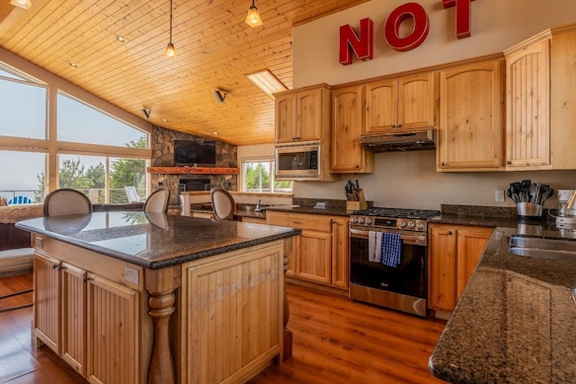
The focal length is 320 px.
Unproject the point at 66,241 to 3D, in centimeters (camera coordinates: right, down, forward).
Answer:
(-124, 28, 183)

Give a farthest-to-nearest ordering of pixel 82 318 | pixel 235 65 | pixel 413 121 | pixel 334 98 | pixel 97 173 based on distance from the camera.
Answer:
pixel 97 173
pixel 235 65
pixel 334 98
pixel 413 121
pixel 82 318

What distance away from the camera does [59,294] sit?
80.3 inches

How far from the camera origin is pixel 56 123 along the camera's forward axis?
750 centimetres

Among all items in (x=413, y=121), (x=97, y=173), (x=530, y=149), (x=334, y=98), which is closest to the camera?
(x=530, y=149)

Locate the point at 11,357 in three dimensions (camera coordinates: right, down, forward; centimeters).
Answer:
(-194, 117, 231)

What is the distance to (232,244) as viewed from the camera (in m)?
1.74

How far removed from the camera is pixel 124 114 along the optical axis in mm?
8631

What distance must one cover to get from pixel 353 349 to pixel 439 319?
1056 mm

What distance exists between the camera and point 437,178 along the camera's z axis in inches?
133

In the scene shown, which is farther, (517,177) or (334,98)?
(334,98)

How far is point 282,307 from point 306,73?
10.6ft

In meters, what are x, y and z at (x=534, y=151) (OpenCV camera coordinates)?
(1.96, -0.32, 2.51)

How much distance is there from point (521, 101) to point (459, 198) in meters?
1.06

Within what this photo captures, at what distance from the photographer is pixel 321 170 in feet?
12.3

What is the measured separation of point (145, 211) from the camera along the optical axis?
3464 mm

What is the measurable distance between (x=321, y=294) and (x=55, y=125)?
743 cm

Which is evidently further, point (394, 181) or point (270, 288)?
point (394, 181)

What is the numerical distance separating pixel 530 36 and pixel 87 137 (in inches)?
349

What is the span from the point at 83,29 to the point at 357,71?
4373 mm

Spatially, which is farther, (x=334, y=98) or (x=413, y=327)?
(x=334, y=98)

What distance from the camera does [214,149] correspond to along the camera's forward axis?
1014 cm

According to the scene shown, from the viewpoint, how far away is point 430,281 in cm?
290
